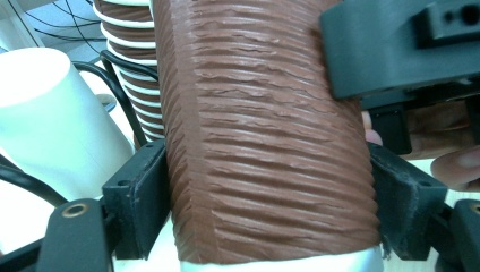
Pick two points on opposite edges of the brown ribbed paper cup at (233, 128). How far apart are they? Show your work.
Real size ≈ 5.7 cm
Endpoints: (165, 135), (360, 116)
Size in pixels = √((360 - 165)² + (135 - 116)²) = 196 px
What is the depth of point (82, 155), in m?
0.157
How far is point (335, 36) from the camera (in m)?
0.062
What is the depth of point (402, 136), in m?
0.141
